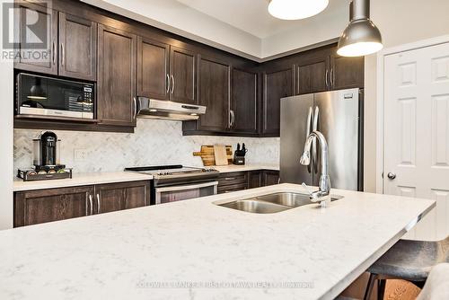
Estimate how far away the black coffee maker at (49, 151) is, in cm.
247.1
